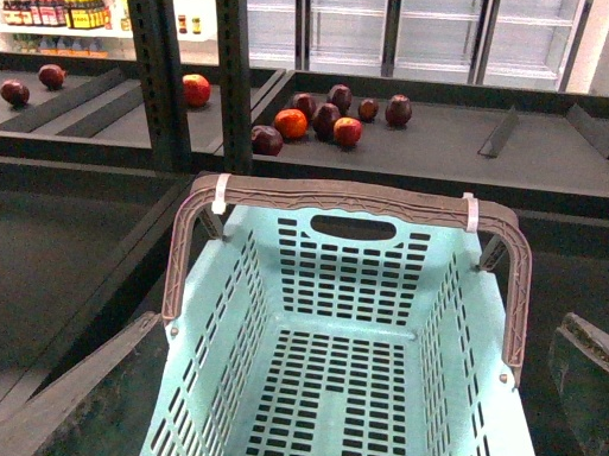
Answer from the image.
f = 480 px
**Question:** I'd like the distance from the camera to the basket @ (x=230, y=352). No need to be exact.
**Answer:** 0.50 m.

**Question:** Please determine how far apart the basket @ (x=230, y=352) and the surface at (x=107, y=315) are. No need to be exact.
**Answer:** 0.21 m.

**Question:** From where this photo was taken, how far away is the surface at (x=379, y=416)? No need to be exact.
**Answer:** 0.55 m.

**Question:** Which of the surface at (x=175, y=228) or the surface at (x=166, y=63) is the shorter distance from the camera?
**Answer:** The surface at (x=175, y=228).

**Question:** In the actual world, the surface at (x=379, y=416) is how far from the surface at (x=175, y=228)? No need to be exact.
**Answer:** 0.33 m.

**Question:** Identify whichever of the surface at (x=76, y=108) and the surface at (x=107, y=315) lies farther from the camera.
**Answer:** The surface at (x=76, y=108).

